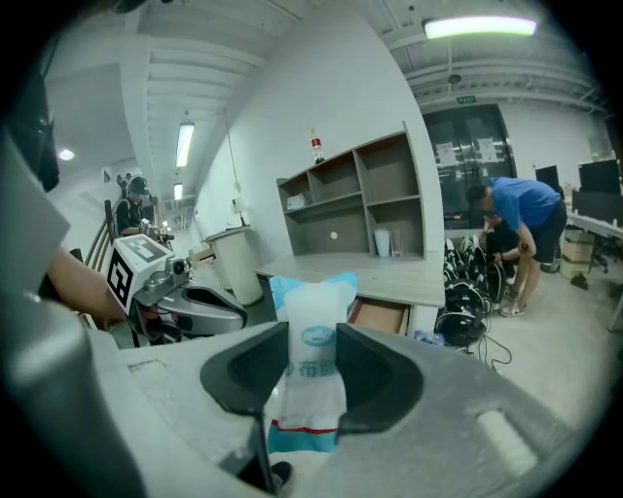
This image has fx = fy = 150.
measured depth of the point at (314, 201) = 87.0 cm
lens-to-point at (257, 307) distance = 129.6 cm
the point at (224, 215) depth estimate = 225.8 cm
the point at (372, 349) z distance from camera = 6.1 cm
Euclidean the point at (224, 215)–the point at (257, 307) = 180.4 cm
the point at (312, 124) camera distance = 81.3 cm
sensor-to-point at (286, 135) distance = 97.6 cm
